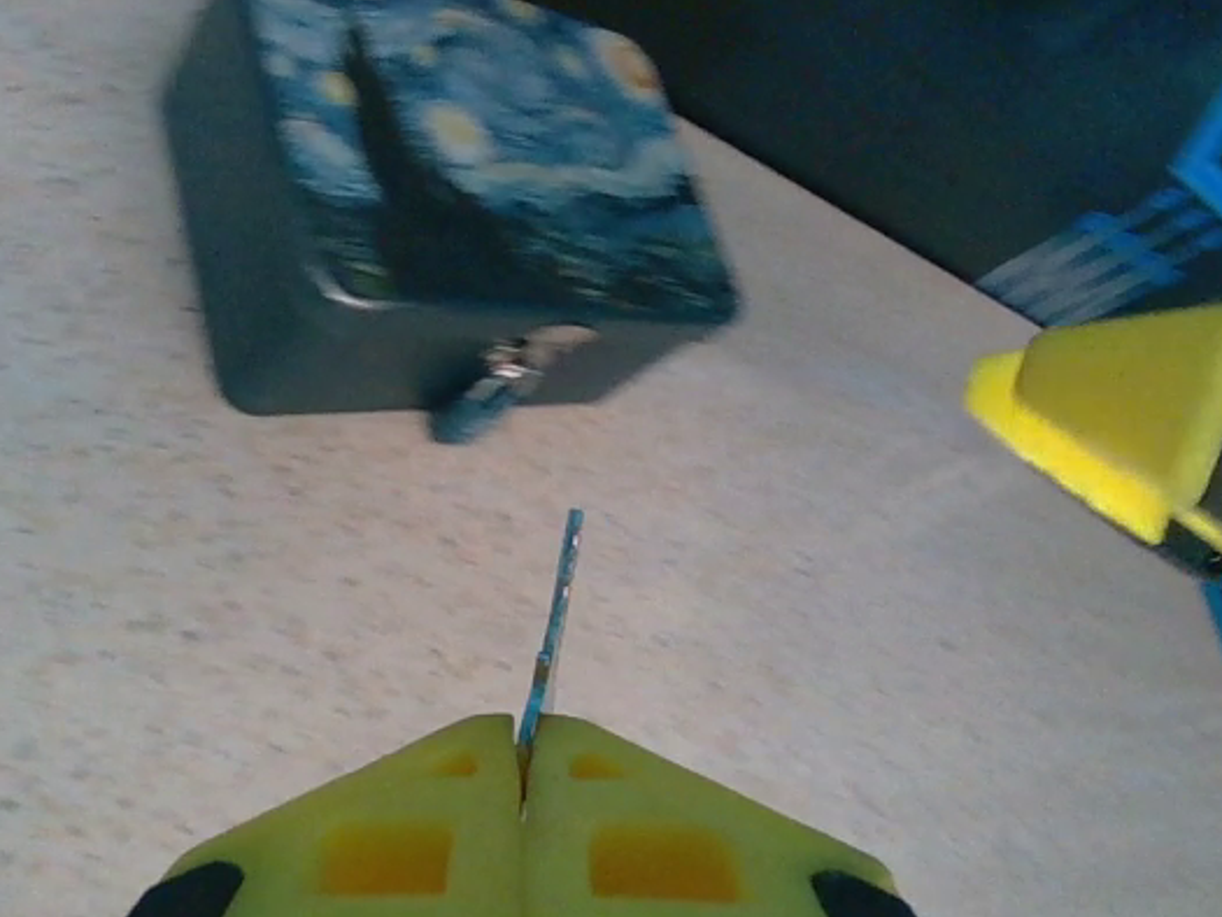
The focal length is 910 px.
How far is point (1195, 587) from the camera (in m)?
0.702
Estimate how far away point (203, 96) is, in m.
0.269
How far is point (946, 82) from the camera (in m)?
0.511
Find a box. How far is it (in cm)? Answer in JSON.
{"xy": [443, 205], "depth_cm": 25.6}
